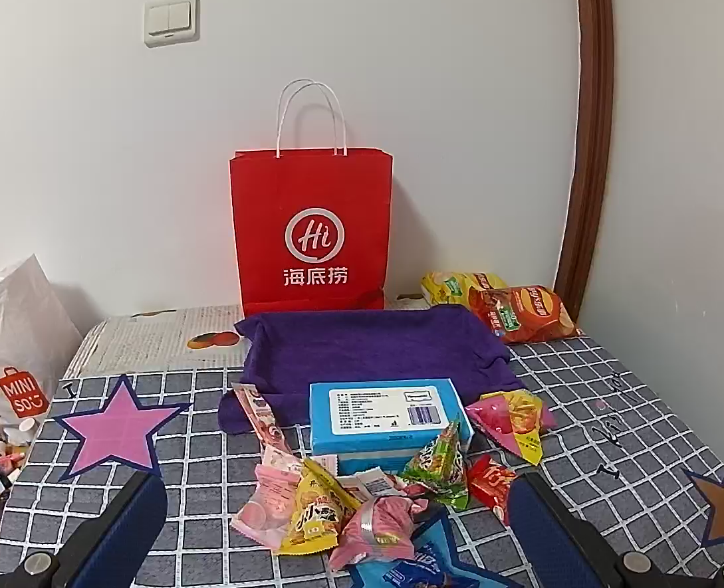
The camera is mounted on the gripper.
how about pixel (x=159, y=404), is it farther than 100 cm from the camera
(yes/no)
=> No.
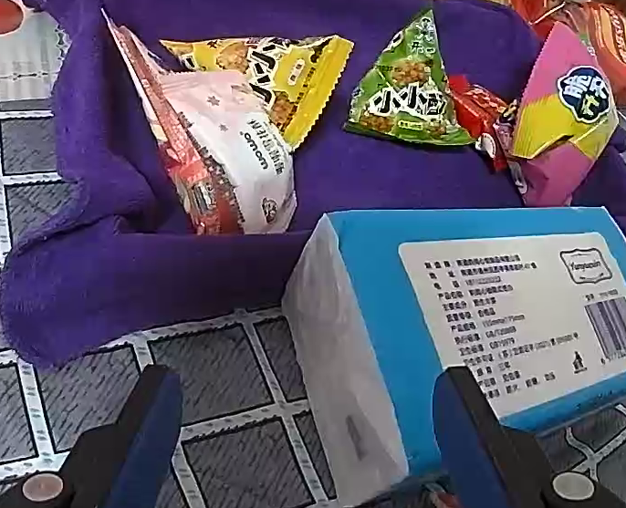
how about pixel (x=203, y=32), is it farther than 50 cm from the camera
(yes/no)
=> No.
